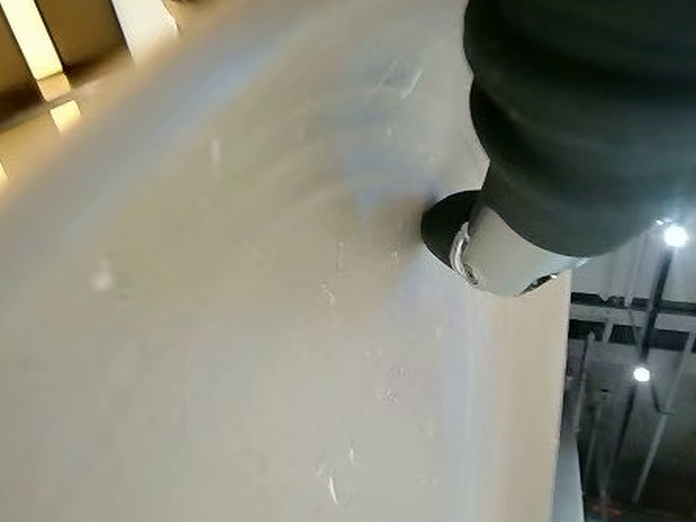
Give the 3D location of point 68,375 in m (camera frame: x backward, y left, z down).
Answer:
(-0.100, 0.057, 0.023)

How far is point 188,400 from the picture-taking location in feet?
0.409

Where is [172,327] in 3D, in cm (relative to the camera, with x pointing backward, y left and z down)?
(-11.8, 4.2, 1.6)

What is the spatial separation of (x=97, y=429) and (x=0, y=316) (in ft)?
0.107

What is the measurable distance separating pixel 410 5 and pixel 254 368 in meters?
0.099

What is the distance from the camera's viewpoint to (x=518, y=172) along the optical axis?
7.4 centimetres

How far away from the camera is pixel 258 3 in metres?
0.083

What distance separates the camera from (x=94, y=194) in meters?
0.096

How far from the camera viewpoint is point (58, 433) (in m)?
0.101

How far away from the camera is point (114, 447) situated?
11.1 cm

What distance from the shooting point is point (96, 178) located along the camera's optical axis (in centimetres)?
9.6

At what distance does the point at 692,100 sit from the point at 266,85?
75mm

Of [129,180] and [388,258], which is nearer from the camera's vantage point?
[129,180]

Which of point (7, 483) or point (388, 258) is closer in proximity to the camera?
point (7, 483)

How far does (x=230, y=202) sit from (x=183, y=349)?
0.125 feet

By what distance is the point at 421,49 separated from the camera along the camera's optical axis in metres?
0.110

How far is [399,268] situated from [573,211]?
66 mm

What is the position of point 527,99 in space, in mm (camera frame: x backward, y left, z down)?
(-60, -22, -20)

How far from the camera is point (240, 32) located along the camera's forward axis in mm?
89

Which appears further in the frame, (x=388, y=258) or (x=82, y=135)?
(x=388, y=258)

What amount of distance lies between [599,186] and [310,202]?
0.078m
